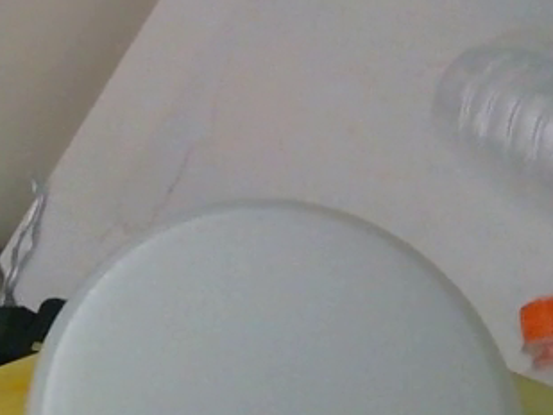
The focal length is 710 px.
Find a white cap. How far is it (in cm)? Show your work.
Position in the image: (271, 387)
Opposite edges: (34, 383), (510, 383)
Size in pixels = 510 - 34 = 476 px
Physical size ≈ 3.9 cm
Distance = focal length · physical size / size in pixels = 710 · 3.9 / 476 = 5.8 cm
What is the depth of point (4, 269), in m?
0.726
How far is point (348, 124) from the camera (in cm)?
46.9
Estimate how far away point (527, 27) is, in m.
0.400
